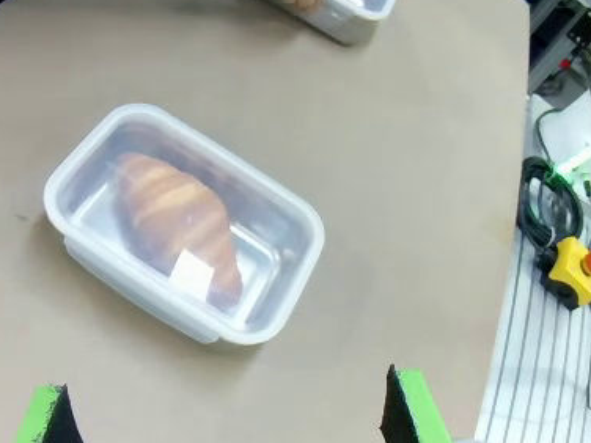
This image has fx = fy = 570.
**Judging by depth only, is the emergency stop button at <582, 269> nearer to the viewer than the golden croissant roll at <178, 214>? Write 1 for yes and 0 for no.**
0

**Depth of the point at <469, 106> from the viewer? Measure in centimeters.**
It's roughly 71.2 cm from the lens.

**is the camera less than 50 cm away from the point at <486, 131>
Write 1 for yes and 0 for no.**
0

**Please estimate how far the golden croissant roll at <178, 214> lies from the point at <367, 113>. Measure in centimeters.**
28.7 cm or so.

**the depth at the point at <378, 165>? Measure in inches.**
Close to 23.0 in.

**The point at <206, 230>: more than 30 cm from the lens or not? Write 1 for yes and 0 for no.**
1

